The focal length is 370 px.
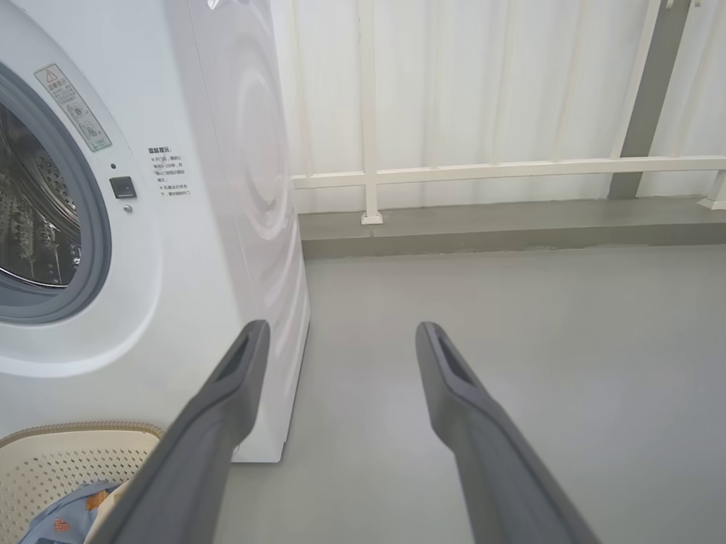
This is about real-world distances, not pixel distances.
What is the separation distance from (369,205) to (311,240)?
8.42 inches

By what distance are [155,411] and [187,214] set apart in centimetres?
30.6

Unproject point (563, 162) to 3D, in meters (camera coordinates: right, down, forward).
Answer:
(0.587, -0.323, 1.134)

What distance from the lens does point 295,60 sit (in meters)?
1.008

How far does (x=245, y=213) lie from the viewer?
43.6 centimetres

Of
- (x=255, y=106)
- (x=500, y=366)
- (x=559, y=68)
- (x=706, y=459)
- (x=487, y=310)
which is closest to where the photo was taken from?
(x=255, y=106)

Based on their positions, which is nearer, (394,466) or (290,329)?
(394,466)

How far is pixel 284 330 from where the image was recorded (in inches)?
24.29

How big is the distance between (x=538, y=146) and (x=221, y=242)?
3.571 ft

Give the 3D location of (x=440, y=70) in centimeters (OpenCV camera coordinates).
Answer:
(21.6, -56.2, 105.1)

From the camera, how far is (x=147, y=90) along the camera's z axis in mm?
292

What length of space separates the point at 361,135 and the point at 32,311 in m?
0.926

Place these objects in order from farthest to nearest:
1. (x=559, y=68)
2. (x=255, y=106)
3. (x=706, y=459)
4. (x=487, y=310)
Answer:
(x=559, y=68), (x=487, y=310), (x=706, y=459), (x=255, y=106)

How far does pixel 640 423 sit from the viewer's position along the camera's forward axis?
61.3cm

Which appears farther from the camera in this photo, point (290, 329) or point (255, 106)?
point (290, 329)

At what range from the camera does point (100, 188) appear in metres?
0.351

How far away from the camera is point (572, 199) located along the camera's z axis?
128.9cm

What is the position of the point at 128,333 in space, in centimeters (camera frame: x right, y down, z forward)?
(-28.9, 7.7, 43.7)

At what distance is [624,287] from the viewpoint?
0.941 m

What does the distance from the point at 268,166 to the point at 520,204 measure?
100.0 centimetres

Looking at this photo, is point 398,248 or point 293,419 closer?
point 293,419

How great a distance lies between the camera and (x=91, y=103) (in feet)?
1.016

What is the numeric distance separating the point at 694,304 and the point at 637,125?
1.778ft
